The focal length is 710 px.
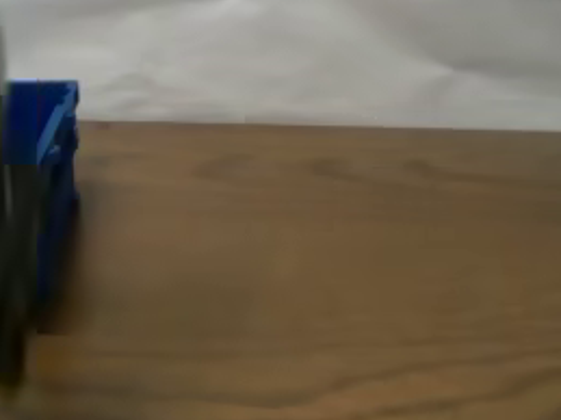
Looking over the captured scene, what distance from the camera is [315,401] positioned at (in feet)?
1.112

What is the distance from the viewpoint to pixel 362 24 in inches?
22.84

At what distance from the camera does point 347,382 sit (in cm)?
35.3

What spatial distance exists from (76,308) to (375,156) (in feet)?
0.936

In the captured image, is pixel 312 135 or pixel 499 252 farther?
pixel 312 135

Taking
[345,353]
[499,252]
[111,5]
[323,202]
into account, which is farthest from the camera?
[111,5]

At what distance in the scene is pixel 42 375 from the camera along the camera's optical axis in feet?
1.099

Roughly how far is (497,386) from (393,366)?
0.049 metres

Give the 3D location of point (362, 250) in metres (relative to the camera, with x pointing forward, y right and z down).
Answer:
(0.459, 0.050, 0.025)

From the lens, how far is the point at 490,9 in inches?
23.01

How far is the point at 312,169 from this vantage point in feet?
1.807

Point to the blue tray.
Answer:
(42, 163)

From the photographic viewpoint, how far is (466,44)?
596 mm

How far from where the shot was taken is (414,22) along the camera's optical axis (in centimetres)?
58.4

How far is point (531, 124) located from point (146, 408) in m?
0.445

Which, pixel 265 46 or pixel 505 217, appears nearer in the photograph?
pixel 505 217

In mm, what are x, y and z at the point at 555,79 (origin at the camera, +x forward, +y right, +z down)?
(618, 221, -107)

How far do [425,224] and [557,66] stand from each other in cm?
21.4
